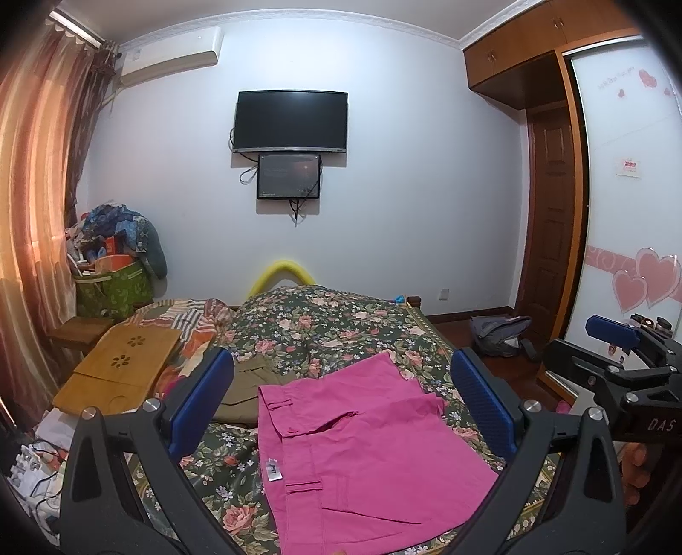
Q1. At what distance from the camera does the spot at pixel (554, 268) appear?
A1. Around 1.67 metres.

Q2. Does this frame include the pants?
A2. yep

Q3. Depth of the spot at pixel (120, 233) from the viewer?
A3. 1.20 metres.

